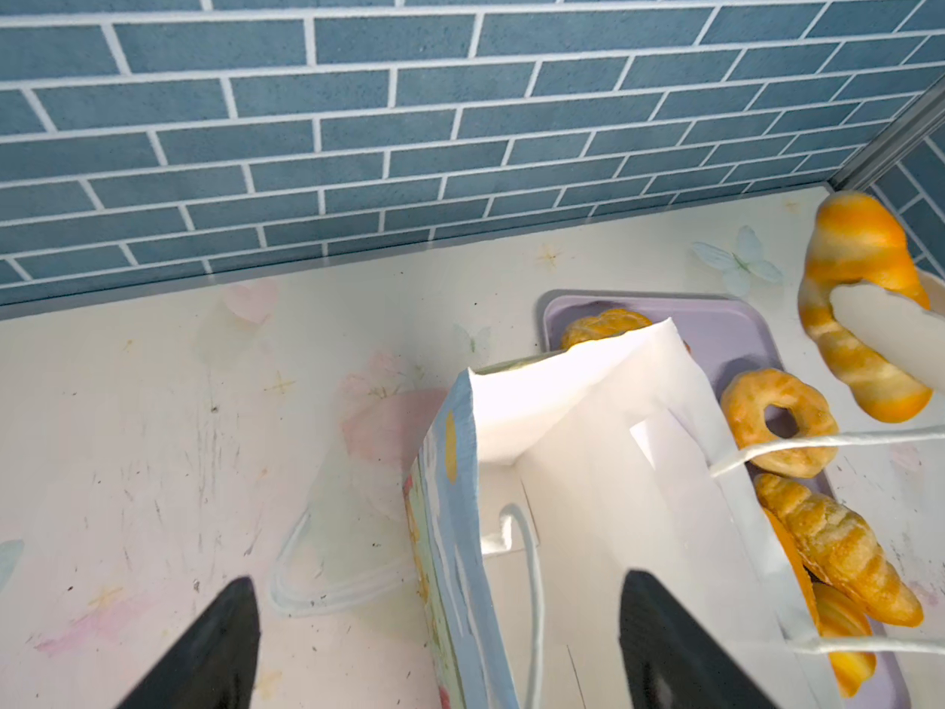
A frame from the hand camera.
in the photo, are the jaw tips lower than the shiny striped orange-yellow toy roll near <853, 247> yes
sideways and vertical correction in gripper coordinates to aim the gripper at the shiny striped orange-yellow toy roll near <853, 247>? 25.3 centimetres to the right and 2.0 centimetres down
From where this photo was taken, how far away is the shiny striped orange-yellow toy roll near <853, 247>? roughly 30.3 centimetres
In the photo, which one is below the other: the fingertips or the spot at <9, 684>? the spot at <9, 684>
